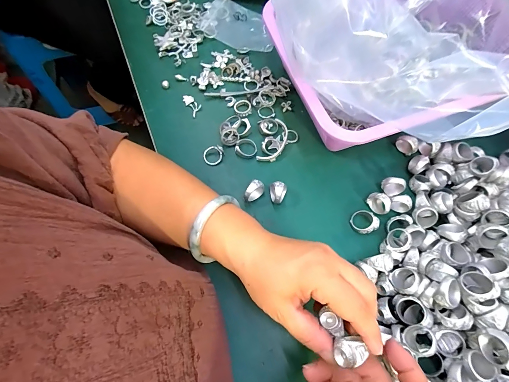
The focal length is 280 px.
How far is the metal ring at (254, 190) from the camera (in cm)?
32.1
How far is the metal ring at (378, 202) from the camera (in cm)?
32.0
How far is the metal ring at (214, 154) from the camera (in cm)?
34.6
